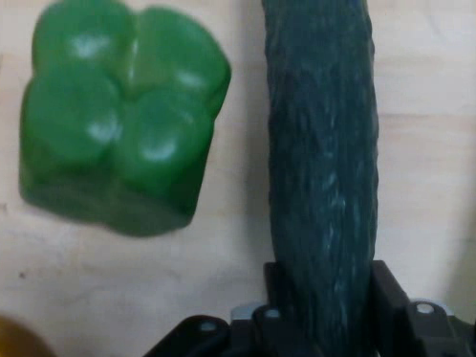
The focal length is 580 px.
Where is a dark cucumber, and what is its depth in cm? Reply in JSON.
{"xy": [320, 48], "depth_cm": 17.4}
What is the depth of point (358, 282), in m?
0.172
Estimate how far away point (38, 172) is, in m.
0.176
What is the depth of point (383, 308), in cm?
16.2
